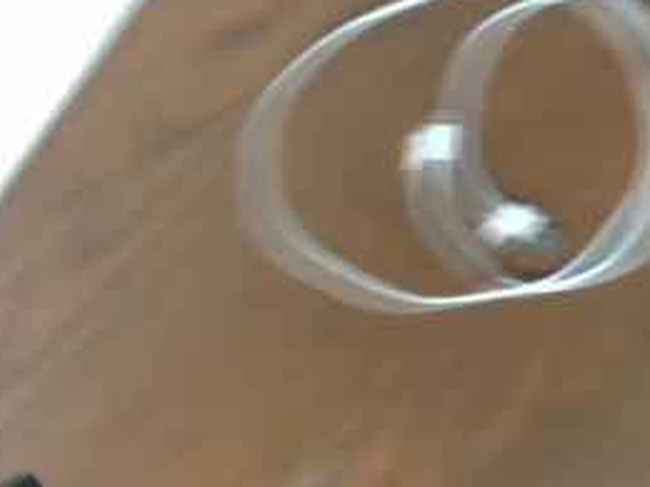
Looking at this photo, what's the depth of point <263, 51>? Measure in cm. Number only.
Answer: 46.9
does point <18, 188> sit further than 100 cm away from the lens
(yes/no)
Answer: No
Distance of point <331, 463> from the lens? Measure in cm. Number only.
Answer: 42.9
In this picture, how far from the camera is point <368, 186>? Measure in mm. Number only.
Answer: 421
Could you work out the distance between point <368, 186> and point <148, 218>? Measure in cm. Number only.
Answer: 16.8
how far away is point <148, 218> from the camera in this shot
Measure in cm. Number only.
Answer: 52.3
